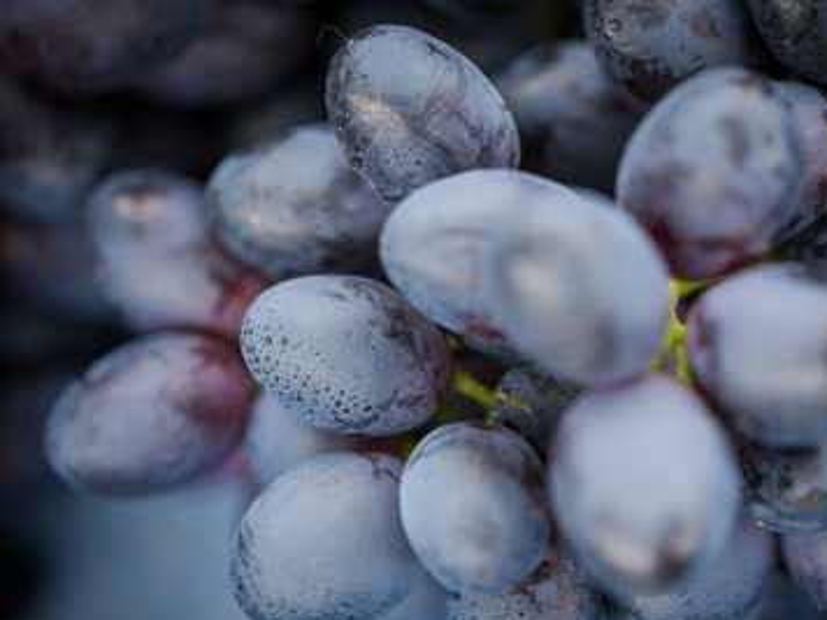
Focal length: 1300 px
Quick one: depth of the grape @ (x=642, y=486)?
Answer: 0.132 m.
Checking: how far is pixel (x=335, y=333) from my camera right now?
Answer: 0.162 m.
Would you say pixel (x=653, y=61) sits under 0.33 m away from the camera? (Y/N)
Answer: Y.
How far is pixel (x=526, y=593) from me, looking through this camera?
Answer: 0.165 m.
